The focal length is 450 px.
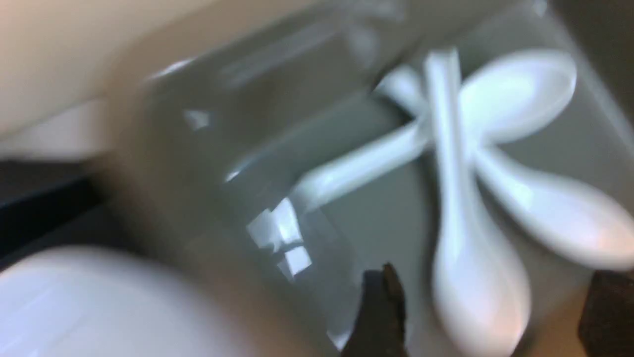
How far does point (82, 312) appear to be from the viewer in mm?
192

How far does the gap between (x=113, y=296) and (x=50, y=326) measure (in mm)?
27

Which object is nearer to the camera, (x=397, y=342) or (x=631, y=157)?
(x=397, y=342)

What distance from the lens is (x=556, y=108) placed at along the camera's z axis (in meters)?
0.263

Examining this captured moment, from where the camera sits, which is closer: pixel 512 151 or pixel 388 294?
pixel 388 294

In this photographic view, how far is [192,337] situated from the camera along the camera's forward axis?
0.196 meters

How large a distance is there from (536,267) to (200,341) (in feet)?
0.601

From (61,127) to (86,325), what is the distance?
91mm

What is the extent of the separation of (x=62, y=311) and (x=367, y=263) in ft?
0.461

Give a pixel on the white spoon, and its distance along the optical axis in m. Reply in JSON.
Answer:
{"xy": [475, 277], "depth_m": 0.237}

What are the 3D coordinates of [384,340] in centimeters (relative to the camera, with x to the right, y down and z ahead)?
(1.3, 2.9, 8.4)

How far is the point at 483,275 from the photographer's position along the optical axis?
0.238 m

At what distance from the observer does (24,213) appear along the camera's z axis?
0.197 m

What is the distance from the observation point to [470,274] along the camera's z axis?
0.236 metres

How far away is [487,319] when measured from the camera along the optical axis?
0.235 m

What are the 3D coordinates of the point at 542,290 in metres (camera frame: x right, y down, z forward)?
(0.125, 0.059, 0.250)

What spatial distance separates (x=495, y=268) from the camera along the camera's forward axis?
24.0 cm

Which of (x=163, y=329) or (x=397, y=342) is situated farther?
(x=163, y=329)
